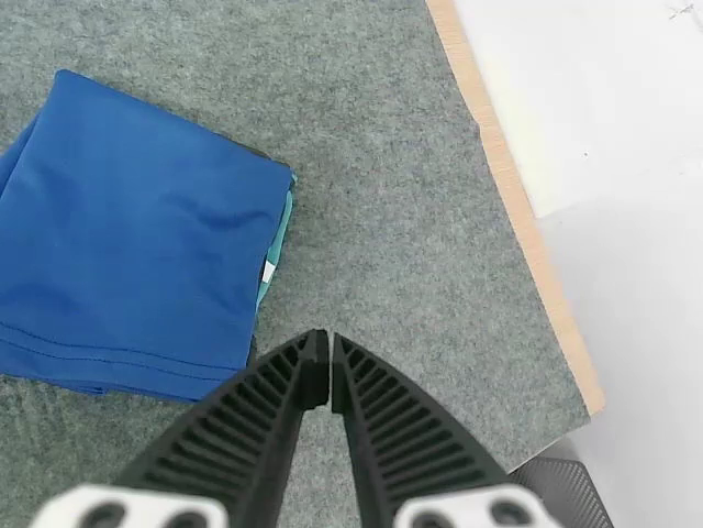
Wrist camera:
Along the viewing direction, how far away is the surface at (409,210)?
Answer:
That's 42.6 cm.
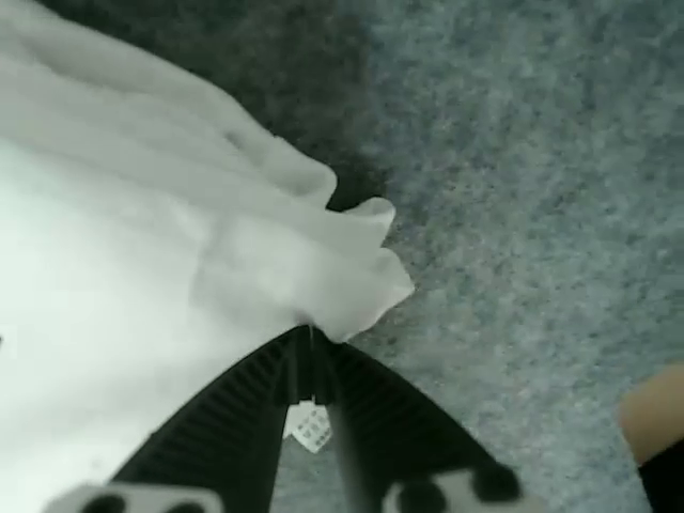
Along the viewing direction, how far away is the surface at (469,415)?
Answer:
That's 17.9 cm.
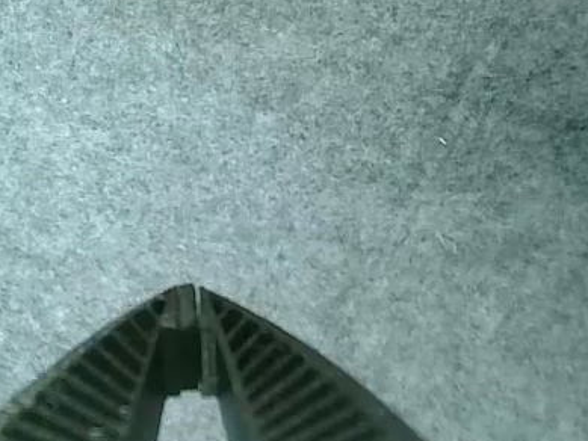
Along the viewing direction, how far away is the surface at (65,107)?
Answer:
That's 26.9 cm.
